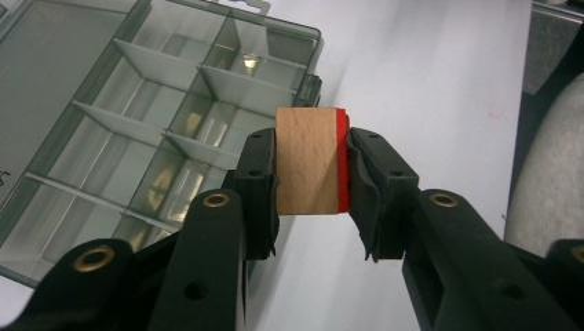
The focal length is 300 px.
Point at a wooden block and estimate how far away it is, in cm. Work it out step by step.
Location: (310, 127)
Edges: (311, 108), (311, 214)
Size in pixels = 214 − 108 = 106 px
Real size ≈ 3.2 cm
Distance from the camera = focal length × real size / size in pixels = 300 × 3.2 / 106 = 9.1 cm
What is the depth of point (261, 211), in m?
0.075
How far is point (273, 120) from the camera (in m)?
0.219
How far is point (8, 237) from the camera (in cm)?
19.4
